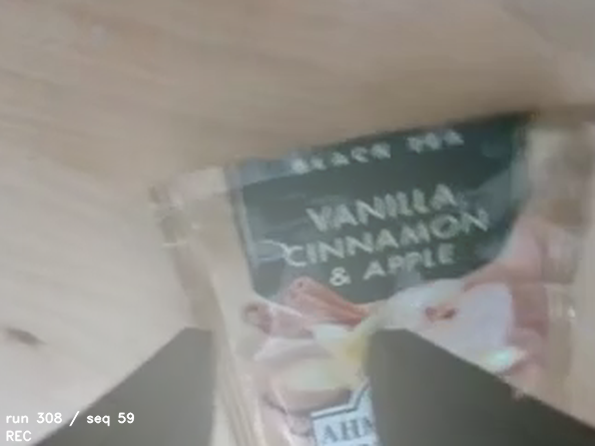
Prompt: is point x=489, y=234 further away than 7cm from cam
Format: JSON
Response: {"value": true}

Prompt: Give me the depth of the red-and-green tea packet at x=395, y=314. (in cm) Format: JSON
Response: {"value_cm": 10.4}

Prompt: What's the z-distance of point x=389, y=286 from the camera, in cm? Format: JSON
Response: {"value_cm": 10.2}

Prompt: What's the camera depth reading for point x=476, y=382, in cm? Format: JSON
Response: {"value_cm": 8.0}

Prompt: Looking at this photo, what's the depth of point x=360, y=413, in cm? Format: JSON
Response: {"value_cm": 10.9}

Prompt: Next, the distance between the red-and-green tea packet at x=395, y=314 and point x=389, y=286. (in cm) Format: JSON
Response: {"value_cm": 0.5}

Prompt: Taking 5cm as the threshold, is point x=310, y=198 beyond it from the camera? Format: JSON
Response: {"value": true}

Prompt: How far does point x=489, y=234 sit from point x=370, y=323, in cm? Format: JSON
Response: {"value_cm": 2.4}

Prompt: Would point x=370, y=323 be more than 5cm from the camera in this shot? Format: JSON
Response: {"value": true}

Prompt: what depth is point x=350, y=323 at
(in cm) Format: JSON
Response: {"value_cm": 10.3}

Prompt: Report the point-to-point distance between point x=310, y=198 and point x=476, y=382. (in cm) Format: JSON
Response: {"value_cm": 3.7}

